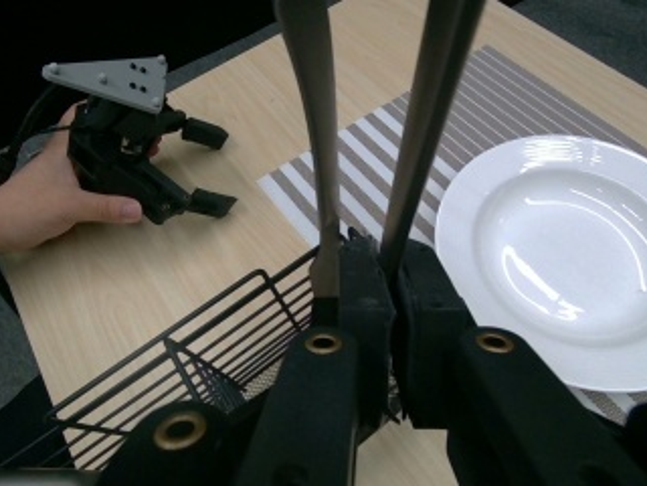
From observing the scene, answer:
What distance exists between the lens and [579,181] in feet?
1.16

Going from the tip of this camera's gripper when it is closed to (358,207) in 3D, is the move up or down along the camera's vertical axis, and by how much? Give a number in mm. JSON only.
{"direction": "up", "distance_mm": 40}

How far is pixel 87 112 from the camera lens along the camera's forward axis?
32.8cm

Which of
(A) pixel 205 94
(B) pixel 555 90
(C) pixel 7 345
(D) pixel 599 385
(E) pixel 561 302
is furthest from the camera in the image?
(C) pixel 7 345

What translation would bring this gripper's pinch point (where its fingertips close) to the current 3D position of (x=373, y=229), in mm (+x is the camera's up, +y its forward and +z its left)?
(20, 266, -29)

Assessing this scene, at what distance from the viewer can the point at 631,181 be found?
0.34m

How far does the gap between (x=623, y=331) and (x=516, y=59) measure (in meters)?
0.31

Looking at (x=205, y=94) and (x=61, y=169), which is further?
(x=205, y=94)

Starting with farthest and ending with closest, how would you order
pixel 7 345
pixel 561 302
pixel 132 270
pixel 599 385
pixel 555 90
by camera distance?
pixel 7 345 > pixel 555 90 > pixel 132 270 > pixel 561 302 > pixel 599 385

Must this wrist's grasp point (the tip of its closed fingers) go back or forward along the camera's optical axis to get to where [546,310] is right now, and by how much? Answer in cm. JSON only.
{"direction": "forward", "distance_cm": 20.6}

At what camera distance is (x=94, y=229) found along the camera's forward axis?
410mm

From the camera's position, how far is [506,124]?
417 mm

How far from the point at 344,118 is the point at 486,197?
0.17 metres

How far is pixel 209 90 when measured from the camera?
1.603ft

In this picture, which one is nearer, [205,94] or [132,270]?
[132,270]

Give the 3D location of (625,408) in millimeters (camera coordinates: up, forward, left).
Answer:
(-112, 288, -206)

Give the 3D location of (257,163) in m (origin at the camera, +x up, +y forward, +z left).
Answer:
(0.078, 0.431, 0.063)

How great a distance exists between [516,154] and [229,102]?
0.976ft

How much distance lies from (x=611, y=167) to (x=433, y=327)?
352 millimetres

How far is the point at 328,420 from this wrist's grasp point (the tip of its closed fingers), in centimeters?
6.0

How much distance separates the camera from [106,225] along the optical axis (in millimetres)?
410

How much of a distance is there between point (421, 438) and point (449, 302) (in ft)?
0.83

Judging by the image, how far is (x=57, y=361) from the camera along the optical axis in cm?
35.2

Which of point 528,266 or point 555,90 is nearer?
point 528,266

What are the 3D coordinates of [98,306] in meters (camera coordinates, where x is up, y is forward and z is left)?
(-0.053, 0.371, 0.187)

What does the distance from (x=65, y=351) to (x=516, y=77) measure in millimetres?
489

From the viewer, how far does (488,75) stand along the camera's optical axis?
17.80 inches
